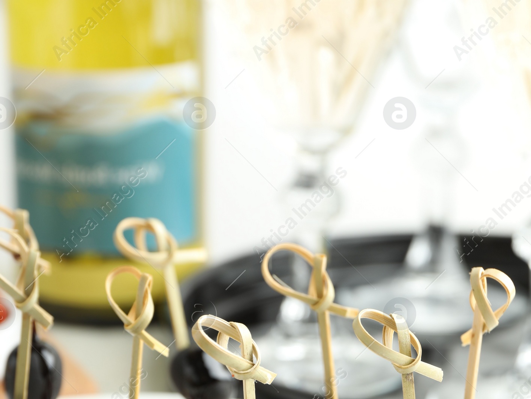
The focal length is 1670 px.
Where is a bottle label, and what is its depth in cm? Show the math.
Position in the image: (105, 153)
Endpoints: (30, 212), (197, 81)
Apparent span = sqrt((197 - 30)**2 + (212 - 81)**2) = 212 px
Real span ~ 8.5 cm
Depth = focal length * real span / apparent span = 1670 * 8.5 / 212 = 67.0 cm
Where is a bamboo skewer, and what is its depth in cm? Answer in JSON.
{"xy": [317, 304], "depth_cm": 42.7}
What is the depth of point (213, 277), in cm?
68.0
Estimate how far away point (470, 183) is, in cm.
86.5
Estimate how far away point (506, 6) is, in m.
0.534
